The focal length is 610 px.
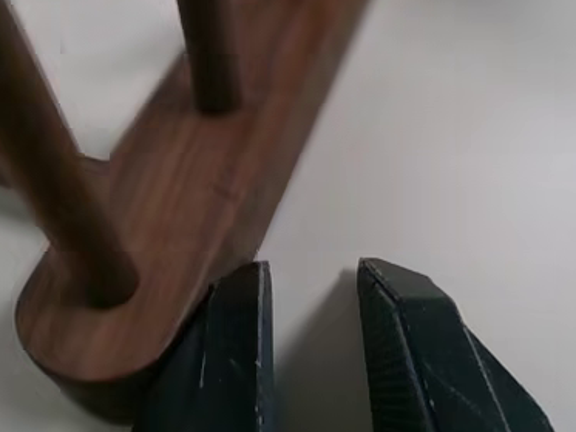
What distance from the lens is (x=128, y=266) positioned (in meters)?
0.081

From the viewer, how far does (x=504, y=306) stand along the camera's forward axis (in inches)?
4.01

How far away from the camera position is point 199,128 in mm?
102

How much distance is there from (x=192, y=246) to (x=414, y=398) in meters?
0.038

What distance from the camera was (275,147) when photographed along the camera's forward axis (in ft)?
0.331

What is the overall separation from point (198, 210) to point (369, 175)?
1.56 inches

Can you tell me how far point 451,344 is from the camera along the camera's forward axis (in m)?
0.072

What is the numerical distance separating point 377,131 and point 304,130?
0.016 meters

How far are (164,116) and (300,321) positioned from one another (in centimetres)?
4.2

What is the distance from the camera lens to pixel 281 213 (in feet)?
0.374

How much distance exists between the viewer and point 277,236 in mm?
111

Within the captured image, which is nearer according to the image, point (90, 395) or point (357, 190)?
point (90, 395)

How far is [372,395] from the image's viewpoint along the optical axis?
0.083m

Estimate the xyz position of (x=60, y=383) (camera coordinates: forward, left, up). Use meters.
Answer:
(0.080, 0.030, -0.023)

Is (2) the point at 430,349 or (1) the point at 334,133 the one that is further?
(1) the point at 334,133

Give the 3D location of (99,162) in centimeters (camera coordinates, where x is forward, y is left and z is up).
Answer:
(11.1, 3.5, 1.0)

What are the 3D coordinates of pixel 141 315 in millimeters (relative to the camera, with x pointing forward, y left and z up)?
(81, 20, -13)

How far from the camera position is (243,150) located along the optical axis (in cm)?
9.9

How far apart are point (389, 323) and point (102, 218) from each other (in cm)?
3.8

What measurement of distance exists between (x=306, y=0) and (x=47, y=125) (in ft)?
0.249

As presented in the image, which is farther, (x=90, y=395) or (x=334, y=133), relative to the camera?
(x=334, y=133)
